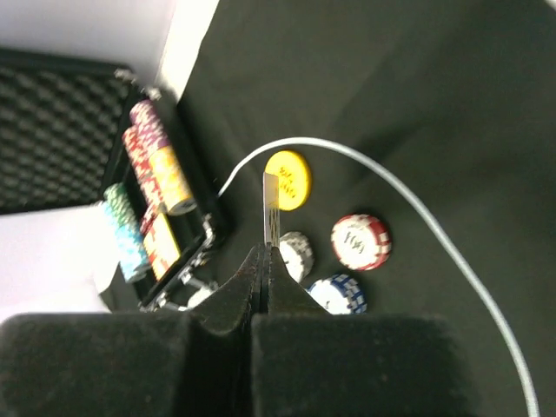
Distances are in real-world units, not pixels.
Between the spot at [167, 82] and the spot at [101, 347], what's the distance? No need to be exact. 0.45 meters
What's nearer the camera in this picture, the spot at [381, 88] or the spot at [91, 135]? the spot at [381, 88]
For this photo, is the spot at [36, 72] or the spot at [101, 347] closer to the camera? the spot at [101, 347]
